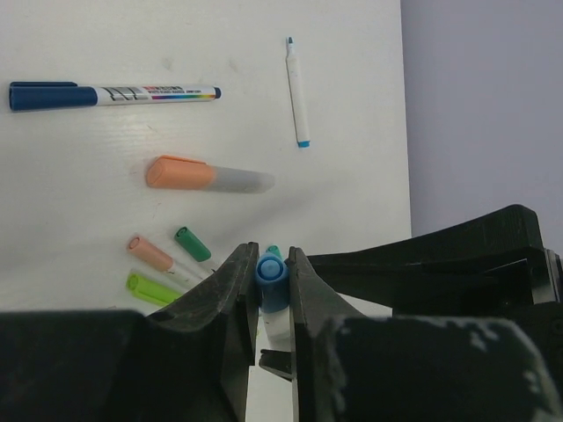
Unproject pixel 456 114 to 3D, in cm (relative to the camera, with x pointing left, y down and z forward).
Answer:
(-32.2, -18.7, 64.2)

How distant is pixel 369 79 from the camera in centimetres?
51.1

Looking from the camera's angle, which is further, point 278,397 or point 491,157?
point 491,157

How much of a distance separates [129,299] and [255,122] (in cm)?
18.4

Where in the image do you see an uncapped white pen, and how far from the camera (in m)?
[297, 92], 0.362 m

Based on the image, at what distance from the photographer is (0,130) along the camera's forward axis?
6.68 inches

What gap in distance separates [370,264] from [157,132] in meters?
0.168

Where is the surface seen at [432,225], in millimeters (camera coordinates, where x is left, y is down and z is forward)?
(-310, 24, 724)

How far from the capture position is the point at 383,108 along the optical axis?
557mm

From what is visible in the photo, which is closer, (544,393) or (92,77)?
(544,393)

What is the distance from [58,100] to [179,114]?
3.30 inches

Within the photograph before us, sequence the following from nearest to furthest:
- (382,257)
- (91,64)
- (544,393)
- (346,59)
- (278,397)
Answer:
(544,393) < (382,257) < (91,64) < (278,397) < (346,59)

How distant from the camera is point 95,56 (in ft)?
0.667

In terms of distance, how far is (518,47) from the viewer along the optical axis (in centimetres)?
56.0

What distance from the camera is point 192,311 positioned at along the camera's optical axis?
3.03 inches

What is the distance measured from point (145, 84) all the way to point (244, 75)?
0.101 metres

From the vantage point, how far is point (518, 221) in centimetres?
14.3

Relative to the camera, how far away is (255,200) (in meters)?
0.322
